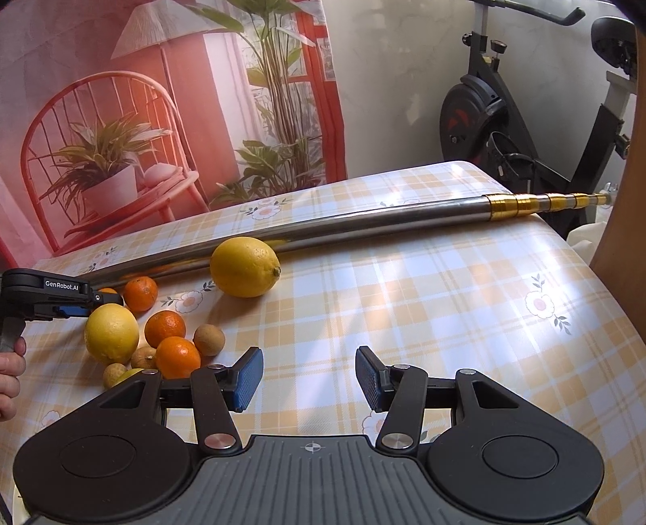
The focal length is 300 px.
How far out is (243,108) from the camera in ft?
2.388

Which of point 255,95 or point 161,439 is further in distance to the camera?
point 255,95

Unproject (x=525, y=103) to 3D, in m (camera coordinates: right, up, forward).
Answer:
(0.918, 0.760, 0.861)

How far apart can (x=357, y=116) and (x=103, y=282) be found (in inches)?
52.02

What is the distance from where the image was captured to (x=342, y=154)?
1030 mm

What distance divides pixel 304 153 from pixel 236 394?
0.949 metres

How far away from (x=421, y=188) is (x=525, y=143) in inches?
25.79

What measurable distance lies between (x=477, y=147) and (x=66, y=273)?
129.1cm

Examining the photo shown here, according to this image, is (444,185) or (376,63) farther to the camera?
(376,63)

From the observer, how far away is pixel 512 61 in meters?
0.807

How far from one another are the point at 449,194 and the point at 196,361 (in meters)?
0.372

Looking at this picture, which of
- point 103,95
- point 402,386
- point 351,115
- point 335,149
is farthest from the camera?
point 351,115

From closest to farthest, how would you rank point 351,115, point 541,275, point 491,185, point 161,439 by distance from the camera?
1. point 161,439
2. point 541,275
3. point 491,185
4. point 351,115

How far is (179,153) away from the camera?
2.251 ft

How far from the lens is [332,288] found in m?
0.282

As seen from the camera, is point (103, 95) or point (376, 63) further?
point (376, 63)

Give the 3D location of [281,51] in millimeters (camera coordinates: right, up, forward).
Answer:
(-79, 669, 684)

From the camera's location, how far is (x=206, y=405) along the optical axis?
7.2cm

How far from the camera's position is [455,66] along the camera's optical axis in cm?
107.1

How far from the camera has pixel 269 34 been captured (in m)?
0.635

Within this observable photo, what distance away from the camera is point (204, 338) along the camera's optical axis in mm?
235

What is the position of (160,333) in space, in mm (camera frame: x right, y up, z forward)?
(-132, -45, 243)

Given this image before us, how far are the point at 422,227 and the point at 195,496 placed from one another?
12.74 inches
